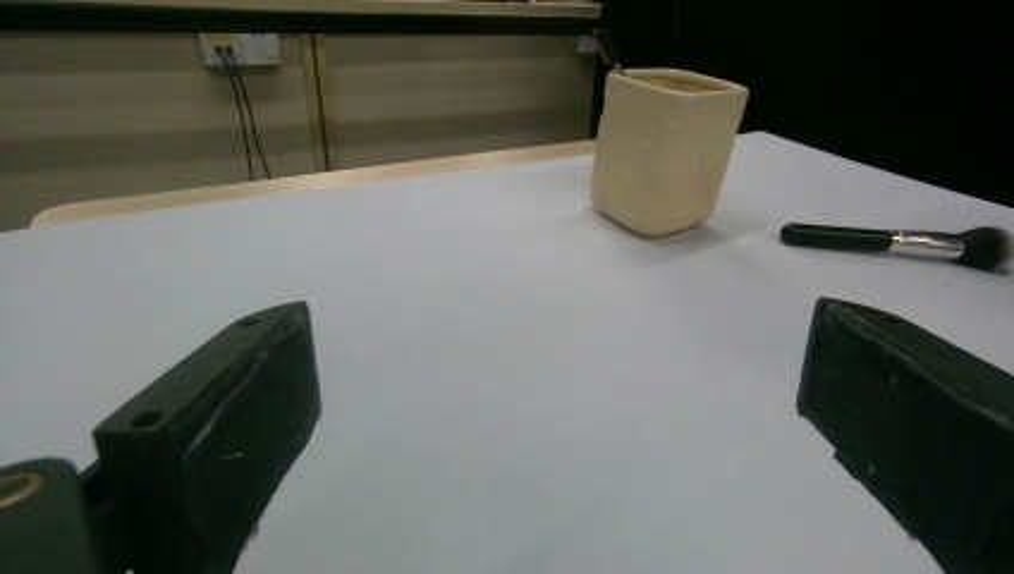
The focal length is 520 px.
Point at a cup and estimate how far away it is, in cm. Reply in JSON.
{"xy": [673, 108], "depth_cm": 34.2}
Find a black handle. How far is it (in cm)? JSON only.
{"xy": [804, 235], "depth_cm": 39.9}
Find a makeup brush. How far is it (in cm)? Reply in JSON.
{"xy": [976, 247], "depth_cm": 38.2}
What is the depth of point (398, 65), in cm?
149.5
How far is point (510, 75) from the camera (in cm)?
168.5
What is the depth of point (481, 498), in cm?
19.8
